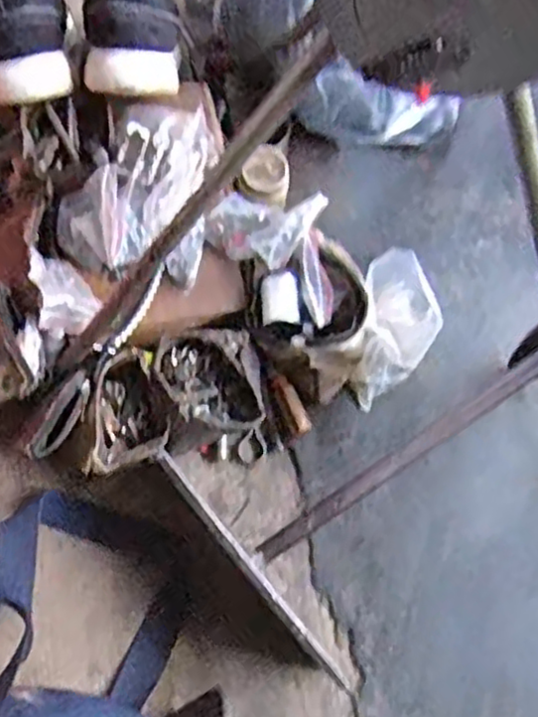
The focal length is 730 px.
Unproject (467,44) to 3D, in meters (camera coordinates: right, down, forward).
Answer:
(0.097, -0.155, 0.390)

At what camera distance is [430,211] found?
787 mm

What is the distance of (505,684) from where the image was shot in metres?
0.653

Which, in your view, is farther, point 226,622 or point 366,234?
point 366,234

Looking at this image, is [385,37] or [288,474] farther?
[288,474]

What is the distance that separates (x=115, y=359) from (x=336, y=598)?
30.3 centimetres

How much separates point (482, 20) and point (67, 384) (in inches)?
15.87

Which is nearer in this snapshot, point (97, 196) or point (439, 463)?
point (97, 196)

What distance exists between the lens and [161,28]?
2.122 feet

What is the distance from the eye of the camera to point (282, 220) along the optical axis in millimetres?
654

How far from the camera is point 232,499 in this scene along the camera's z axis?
2.244 ft

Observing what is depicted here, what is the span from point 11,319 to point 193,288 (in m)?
0.161

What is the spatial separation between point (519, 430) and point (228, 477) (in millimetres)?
290

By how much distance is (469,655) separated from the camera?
0.660 m

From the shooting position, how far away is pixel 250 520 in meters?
0.681

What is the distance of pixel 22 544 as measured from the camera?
1.997 feet

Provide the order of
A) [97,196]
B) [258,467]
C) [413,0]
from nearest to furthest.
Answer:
1. [413,0]
2. [97,196]
3. [258,467]

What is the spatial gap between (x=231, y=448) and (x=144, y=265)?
0.734 ft

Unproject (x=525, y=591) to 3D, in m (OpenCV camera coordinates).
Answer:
(0.241, 0.220, 0.685)

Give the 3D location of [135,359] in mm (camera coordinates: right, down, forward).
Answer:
(-120, 2, 648)

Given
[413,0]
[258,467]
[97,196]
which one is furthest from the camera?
[258,467]

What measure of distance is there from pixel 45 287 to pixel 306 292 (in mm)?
224

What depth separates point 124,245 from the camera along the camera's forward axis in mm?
631
